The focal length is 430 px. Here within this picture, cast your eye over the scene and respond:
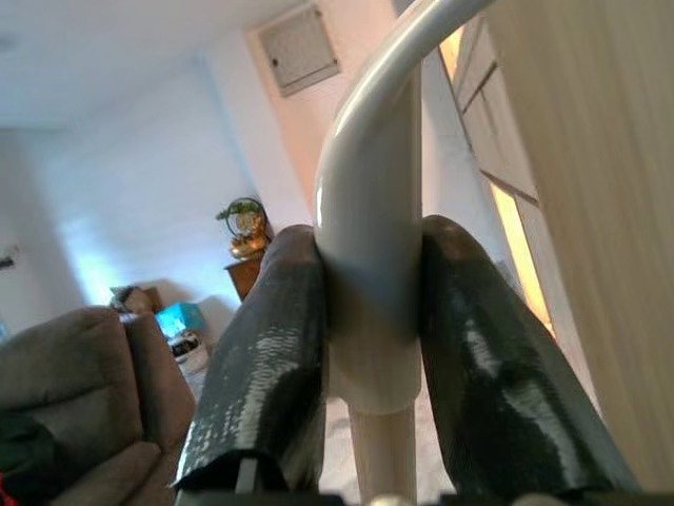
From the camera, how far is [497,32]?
2.749 ft

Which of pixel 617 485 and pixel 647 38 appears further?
pixel 647 38

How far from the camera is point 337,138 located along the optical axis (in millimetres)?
72

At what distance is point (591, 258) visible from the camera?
87.1 centimetres

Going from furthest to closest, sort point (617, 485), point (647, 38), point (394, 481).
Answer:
point (647, 38), point (394, 481), point (617, 485)

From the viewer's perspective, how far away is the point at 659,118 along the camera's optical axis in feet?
2.624

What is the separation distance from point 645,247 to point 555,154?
253 millimetres

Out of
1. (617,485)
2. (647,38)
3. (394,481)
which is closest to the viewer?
(617,485)

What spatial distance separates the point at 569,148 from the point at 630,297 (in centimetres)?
33.2

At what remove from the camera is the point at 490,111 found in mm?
1128

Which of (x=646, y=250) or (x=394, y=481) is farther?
(x=646, y=250)

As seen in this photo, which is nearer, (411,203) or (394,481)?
(411,203)

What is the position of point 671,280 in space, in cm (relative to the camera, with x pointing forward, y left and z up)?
(84.1, -66.5, -7.3)

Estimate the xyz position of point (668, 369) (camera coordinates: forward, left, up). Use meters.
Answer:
(0.883, -0.692, -0.261)

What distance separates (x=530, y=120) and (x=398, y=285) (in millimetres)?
896

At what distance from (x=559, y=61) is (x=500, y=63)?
4.23 inches

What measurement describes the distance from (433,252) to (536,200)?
90.8 cm

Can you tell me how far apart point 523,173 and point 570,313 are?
0.323m

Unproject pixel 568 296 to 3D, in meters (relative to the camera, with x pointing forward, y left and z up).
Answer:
(0.899, -0.494, -0.111)

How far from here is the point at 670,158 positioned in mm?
804

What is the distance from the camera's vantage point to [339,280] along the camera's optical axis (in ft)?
0.266

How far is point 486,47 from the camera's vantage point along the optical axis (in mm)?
892

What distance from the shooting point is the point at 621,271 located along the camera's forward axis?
86.0 centimetres
